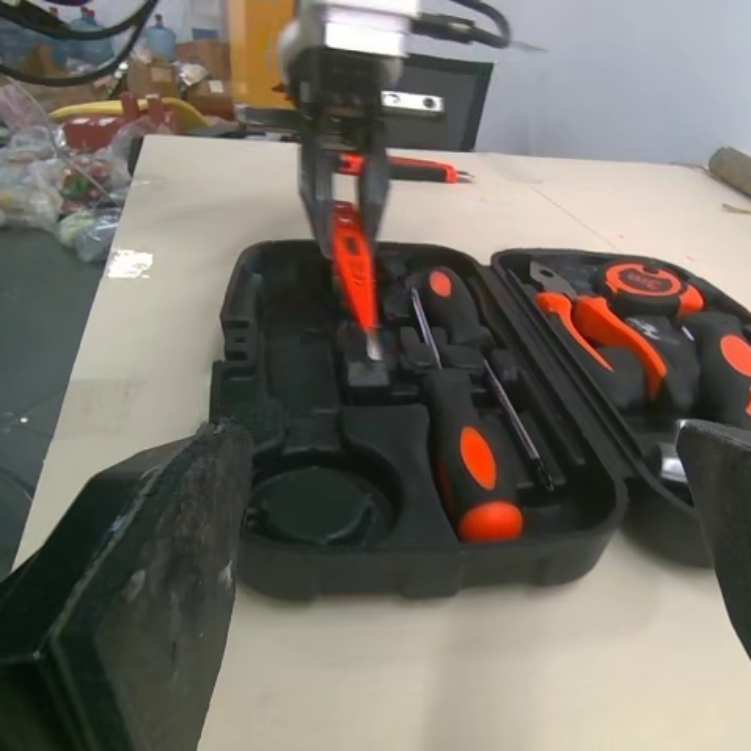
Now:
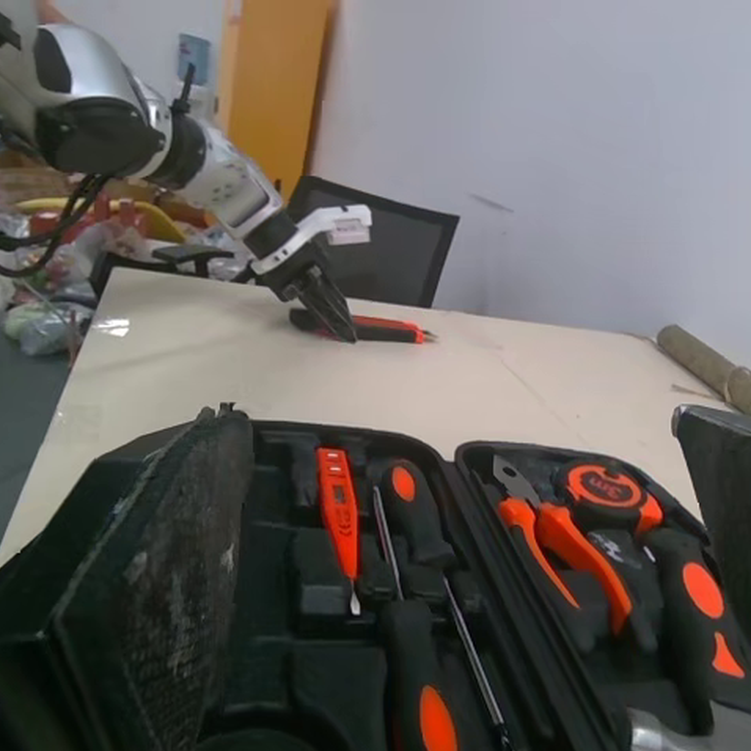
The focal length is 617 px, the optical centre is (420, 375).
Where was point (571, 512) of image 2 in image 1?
[608, 302]
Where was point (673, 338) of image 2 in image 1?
[726, 161]
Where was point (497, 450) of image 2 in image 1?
[534, 256]
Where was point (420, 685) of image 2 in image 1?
[460, 426]
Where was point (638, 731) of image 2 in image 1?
[668, 460]
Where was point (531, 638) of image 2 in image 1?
[566, 392]
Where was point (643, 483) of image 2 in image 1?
[684, 277]
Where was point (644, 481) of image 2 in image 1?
[685, 276]
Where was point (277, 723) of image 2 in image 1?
[333, 462]
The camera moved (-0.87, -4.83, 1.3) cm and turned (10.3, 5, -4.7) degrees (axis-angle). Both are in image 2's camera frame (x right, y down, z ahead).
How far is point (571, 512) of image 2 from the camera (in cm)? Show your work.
Match in image 1: (608, 302)
Lens distortion: small
Without the rotation = (608, 302) rotated by (-10.3, -5, 4.7) degrees = (551, 427)
Shift in y = 427 - 512 = -85 px
Pixels from centre = 427 - 375 = 52 px
Depth = (focal length * move down - pixels from centre * move ahead) / shift = (617 * (-4.83) - 52 * 1.3) / (-85) = (-2980.11 - 67.6) / (-85) = -3047.71 / (-85) = 35.9 cm
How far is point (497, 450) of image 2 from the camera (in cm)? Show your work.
Match in image 1: (534, 256)
Lens distortion: small
Without the rotation = (534, 256) rotated by (-10.3, -5, 4.7) degrees = (482, 376)
Shift in y = 376 - 450 = -74 px
Pixels from centre = 376 - 375 = 1 px
Depth = (focal length * move down - pixels from centre * move ahead) / shift = (617 * (-4.83) - 1 * 1.3) / (-74) = (-2980.11 - 1.3) / (-74) = -2981.41 / (-74) = 40.3 cm
